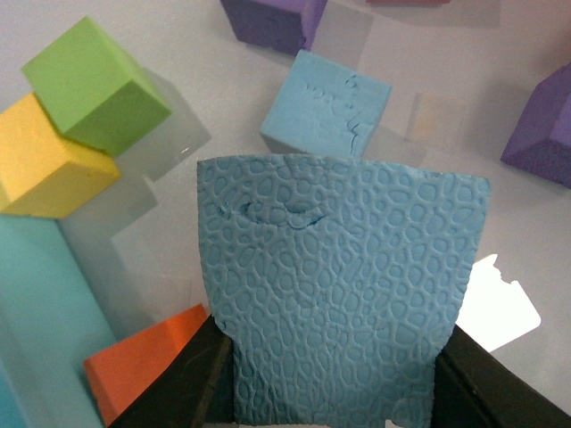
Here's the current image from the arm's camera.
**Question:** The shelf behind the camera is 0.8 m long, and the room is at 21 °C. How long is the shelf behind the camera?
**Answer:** 0.8 m

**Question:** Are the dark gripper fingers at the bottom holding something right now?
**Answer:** Yes, they are gripping something blue.

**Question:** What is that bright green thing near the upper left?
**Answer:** It is a green cube-shaped block.

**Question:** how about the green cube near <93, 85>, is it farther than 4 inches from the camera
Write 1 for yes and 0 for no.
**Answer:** 1

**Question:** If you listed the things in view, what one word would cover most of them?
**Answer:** Blocks

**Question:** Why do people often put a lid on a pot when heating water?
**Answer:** A lid keeps heat in, so the water boils sooner.

